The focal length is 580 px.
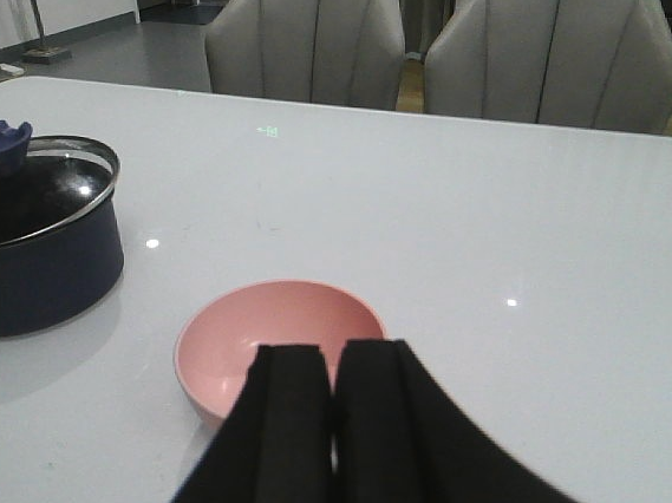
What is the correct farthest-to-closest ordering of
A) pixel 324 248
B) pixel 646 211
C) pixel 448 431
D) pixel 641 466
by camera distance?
pixel 646 211 → pixel 324 248 → pixel 641 466 → pixel 448 431

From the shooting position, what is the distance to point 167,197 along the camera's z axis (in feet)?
2.149

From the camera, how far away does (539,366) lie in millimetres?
434

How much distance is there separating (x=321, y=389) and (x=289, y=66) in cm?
138.0

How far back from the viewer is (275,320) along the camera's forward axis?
0.418m

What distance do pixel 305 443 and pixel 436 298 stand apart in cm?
42.8

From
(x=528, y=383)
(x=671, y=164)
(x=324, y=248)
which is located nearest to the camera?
(x=528, y=383)

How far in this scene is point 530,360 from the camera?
1.440ft

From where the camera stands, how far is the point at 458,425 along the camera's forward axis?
0.277ft

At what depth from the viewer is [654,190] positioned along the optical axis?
0.670 meters

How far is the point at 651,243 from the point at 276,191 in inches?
15.32

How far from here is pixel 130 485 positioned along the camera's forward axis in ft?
1.141

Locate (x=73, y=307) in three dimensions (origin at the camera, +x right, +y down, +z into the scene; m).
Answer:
(-0.211, 0.045, 0.466)

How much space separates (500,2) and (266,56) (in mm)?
540

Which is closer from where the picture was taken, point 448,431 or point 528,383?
point 448,431

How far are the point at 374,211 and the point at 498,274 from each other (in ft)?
0.517

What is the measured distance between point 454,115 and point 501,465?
1207 mm

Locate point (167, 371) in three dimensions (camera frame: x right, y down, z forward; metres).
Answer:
(-0.123, 0.087, 0.427)

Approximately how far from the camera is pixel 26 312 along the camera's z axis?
1.453 ft

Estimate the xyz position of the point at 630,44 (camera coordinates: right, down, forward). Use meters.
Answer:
(0.548, -0.387, 1.095)

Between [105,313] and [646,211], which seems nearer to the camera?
[105,313]

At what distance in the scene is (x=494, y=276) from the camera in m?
0.529

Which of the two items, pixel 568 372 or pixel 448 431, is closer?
pixel 448 431
